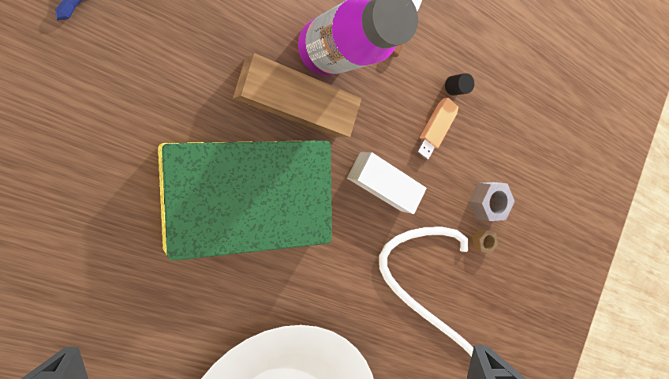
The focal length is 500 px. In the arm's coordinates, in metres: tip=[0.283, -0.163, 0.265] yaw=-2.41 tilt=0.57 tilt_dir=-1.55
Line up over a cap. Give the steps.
Cap: pixel (459, 84)
Spot straight below the gripper: (181, 240)
Error right in the image ~ 0.221 m
Error up in the image ~ 0.110 m
Image right, in the arm's axes = (cos(yaw), sin(yaw)) = (cos(-2.41), sin(-2.41)) = (-0.744, -0.668)
Image up, in the arm's axes = (-sin(yaw), cos(yaw)) = (0.668, -0.744)
Move = error right * image right + error up * image up = 0.221 * (-0.744, -0.668) + 0.110 * (0.668, -0.744) = (-0.091, -0.229) m
New position = tip + move = (0.283, -0.163) + (-0.091, -0.229) = (0.192, -0.392) m
Length of the move = sqrt((-0.091)**2 + (-0.229)**2) = 0.246 m
Already lined up (within 0.02 m)? 0.246 >= 0.02, so no
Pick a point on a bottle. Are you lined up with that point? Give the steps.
Bottle: pixel (356, 35)
Spot straight below the gripper: (181, 240)
Error right in the image ~ 0.095 m
Error up in the image ~ 0.126 m
Image right, in the arm's axes = (cos(yaw), sin(yaw)) = (cos(-2.41), sin(-2.41)) = (-0.744, -0.668)
Image up, in the arm's axes = (-sin(yaw), cos(yaw)) = (0.668, -0.744)
Move = error right * image right + error up * image up = 0.095 * (-0.744, -0.668) + 0.126 * (0.668, -0.744) = (0.013, -0.157) m
New position = tip + move = (0.283, -0.163) + (0.013, -0.157) = (0.296, -0.320) m
Length of the move = sqrt(0.013**2 + (-0.157)**2) = 0.158 m
Lined up (within 0.02 m)? 0.158 >= 0.02, so no
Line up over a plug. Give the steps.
Plug: pixel (437, 127)
Spot straight below the gripper: (181, 240)
Error right in the image ~ 0.207 m
Error up in the image ~ 0.075 m
Image right, in the arm's axes = (cos(yaw), sin(yaw)) = (cos(-2.41), sin(-2.41)) = (-0.744, -0.668)
Image up, in the arm's axes = (-sin(yaw), cos(yaw)) = (0.668, -0.744)
Move = error right * image right + error up * image up = 0.207 * (-0.744, -0.668) + 0.075 * (0.668, -0.744) = (-0.104, -0.194) m
New position = tip + move = (0.283, -0.163) + (-0.104, -0.194) = (0.179, -0.357) m
Length of the move = sqrt((-0.104)**2 + (-0.194)**2) = 0.220 m
Already lined up (within 0.02 m)? 0.220 >= 0.02, so no
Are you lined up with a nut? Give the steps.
Nut: pixel (498, 204)
Spot straight below the gripper: (181, 240)
Error right in the image ~ 0.278 m
Error up in the image ~ 0.009 m
Image right, in the arm's axes = (cos(yaw), sin(yaw)) = (cos(-2.41), sin(-2.41)) = (-0.744, -0.668)
Image up, in the arm's axes = (-sin(yaw), cos(yaw)) = (0.668, -0.744)
Move = error right * image right + error up * image up = 0.278 * (-0.744, -0.668) + 0.009 * (0.668, -0.744) = (-0.201, -0.192) m
New position = tip + move = (0.283, -0.163) + (-0.201, -0.192) = (0.082, -0.355) m
Length of the move = sqrt((-0.201)**2 + (-0.192)**2) = 0.278 m
Lined up (within 0.02 m)? 0.278 >= 0.02, so no
